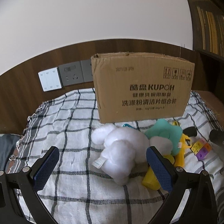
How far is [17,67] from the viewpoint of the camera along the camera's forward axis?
28.5 cm

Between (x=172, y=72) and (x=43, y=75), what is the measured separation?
1.357 feet

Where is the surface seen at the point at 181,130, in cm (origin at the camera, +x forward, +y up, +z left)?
(16.6, -3.2, -13.3)

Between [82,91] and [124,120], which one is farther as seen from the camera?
[82,91]

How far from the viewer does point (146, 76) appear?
18.7 centimetres

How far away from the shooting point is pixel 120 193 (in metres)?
0.13

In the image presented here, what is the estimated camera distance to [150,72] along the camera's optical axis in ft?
0.60

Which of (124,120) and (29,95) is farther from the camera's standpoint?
(29,95)

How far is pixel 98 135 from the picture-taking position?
0.19 meters

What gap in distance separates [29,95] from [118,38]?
0.44 meters

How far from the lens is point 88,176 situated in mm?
149

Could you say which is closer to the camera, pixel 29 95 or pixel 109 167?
pixel 109 167

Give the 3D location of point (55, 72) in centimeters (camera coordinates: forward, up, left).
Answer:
(33.0, 14.8, 20.3)

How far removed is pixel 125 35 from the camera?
12.91 inches

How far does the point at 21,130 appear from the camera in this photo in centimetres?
48.7

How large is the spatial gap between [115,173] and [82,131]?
126mm

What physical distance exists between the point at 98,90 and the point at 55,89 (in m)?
0.27
